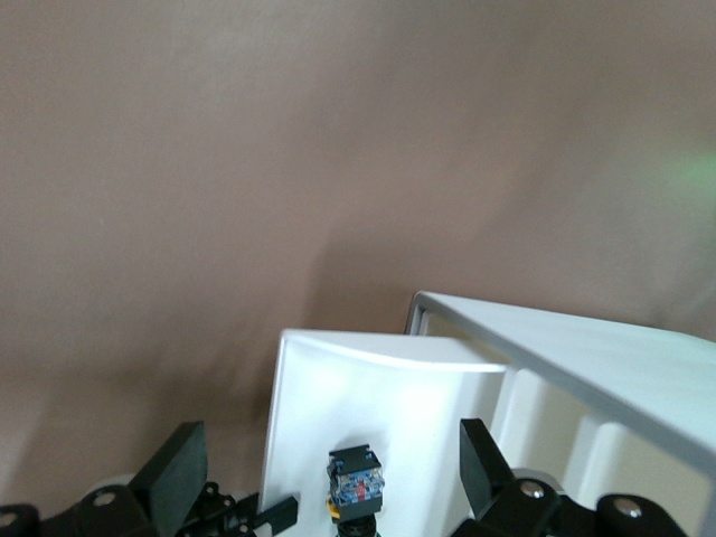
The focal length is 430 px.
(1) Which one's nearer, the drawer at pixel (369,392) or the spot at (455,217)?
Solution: the drawer at pixel (369,392)
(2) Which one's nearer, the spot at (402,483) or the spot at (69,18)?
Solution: the spot at (69,18)
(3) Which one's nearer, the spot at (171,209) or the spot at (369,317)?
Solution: the spot at (171,209)
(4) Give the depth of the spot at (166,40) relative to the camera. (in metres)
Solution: 0.315 meters
